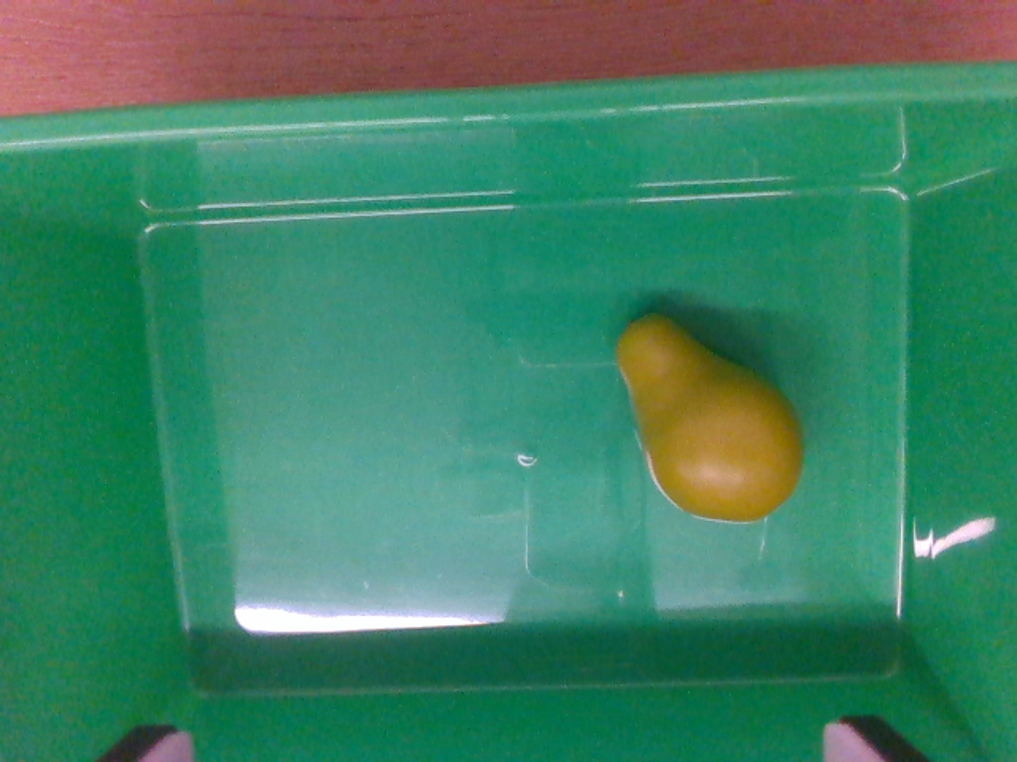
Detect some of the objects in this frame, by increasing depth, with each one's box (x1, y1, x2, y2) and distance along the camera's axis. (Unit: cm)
yellow-brown pear: [617, 314, 804, 522]; 38.5 cm
green plastic bin: [0, 65, 1017, 762]; 45.8 cm

